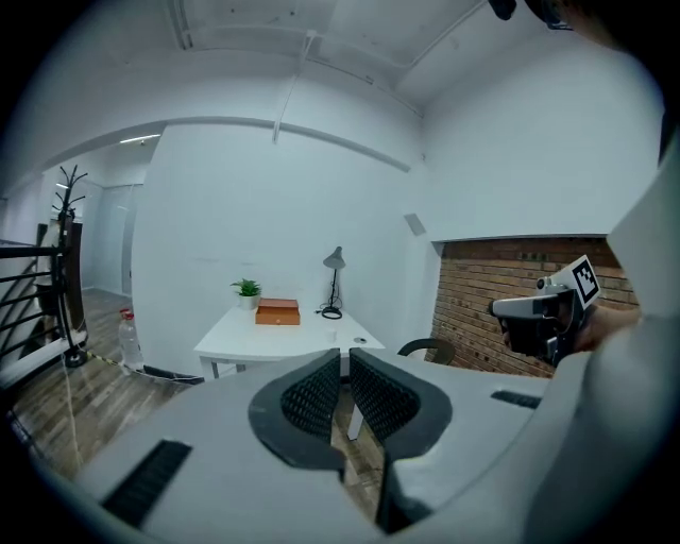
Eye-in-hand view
Given the desk at (x=272, y=336) and the surface at (x=362, y=378), the farther one from the lens is the desk at (x=272, y=336).
Given the surface at (x=254, y=222) and the surface at (x=392, y=259), the farther one from the lens is the surface at (x=392, y=259).
Given the surface at (x=456, y=258) and the surface at (x=473, y=216), the farther one from the lens is the surface at (x=456, y=258).
From where the picture was taken, the surface at (x=255, y=255) is about 103.6 cm away.
